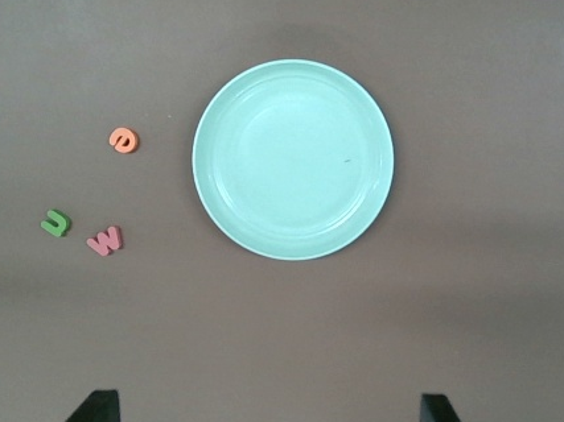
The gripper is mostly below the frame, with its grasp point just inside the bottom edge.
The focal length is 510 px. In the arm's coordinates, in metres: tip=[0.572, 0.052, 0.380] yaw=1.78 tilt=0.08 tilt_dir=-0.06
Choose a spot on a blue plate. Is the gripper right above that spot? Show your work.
Blue plate: pixel (292, 141)
Where the gripper would land: (301, 208)
Error right in the image ≈ -0.009 m
Error up in the image ≈ 0.069 m
Image right, in the arm's axes = (cos(yaw), sin(yaw)) = (cos(1.78), sin(1.78)) = (-0.208, 0.978)
Image up, in the arm's axes = (-sin(yaw), cos(yaw)) = (-0.978, -0.208)
Move = error right · image right + error up · image up = -0.009 · (-0.208, 0.978) + 0.069 · (-0.978, -0.208) = (-0.066, -0.023) m
Target = tip + move = (0.572, 0.052) + (-0.066, -0.023) = (0.506, 0.029) m
Distance to move = √((-0.066)² + (-0.023)²) = 0.070 m
Lined up (within 0.02 m)? 0.070 ≥ 0.02, so no
